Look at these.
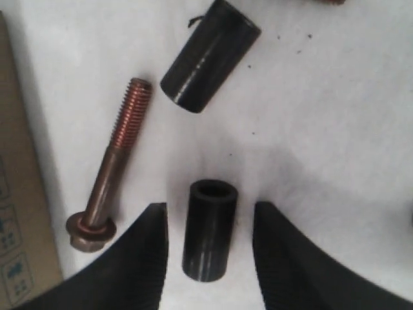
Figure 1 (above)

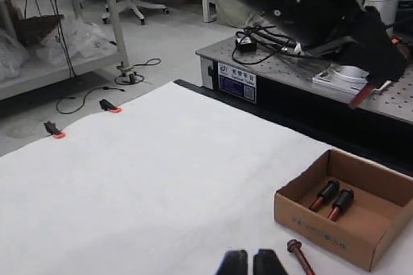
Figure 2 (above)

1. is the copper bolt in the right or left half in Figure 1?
Left
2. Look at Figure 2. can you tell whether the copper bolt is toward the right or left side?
Right
